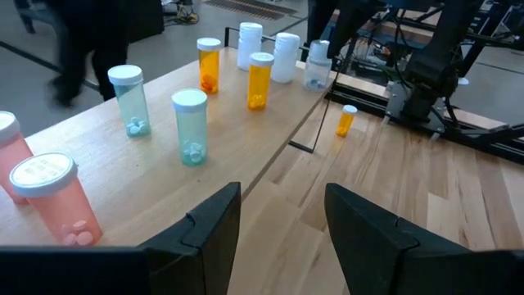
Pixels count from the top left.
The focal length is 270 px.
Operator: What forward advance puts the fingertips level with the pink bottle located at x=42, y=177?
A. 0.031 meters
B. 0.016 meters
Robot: B.
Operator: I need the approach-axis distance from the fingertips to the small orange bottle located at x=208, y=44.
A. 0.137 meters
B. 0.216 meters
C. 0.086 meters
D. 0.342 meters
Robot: B.
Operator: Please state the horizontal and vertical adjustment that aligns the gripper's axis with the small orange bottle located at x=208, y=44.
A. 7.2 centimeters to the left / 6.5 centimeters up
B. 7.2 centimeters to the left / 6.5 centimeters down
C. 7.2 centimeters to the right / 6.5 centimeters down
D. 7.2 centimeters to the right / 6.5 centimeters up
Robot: A.
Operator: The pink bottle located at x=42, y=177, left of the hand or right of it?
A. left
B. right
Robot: A.
